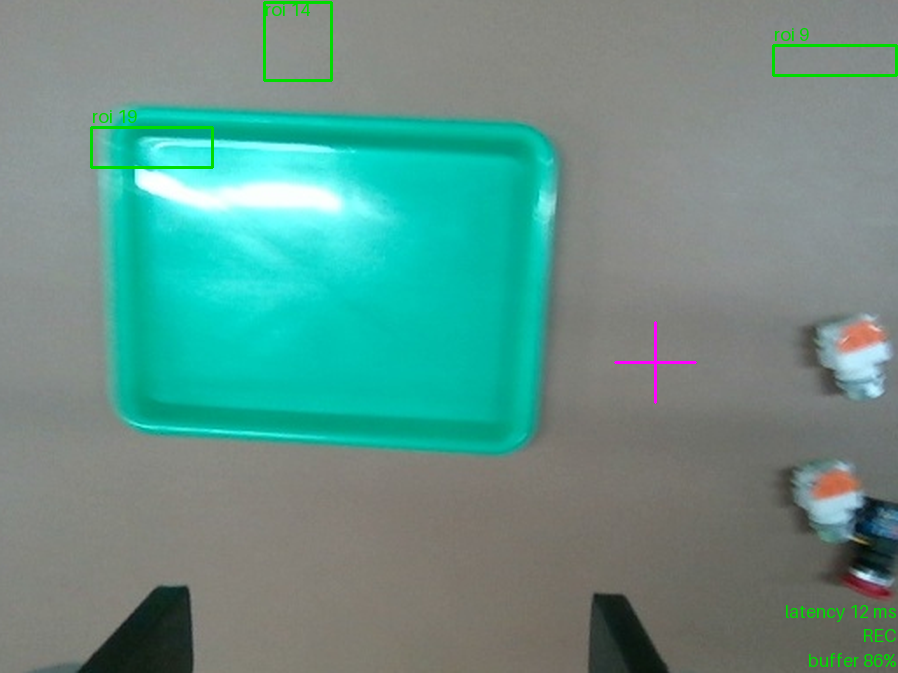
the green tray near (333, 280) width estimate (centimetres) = 34.1
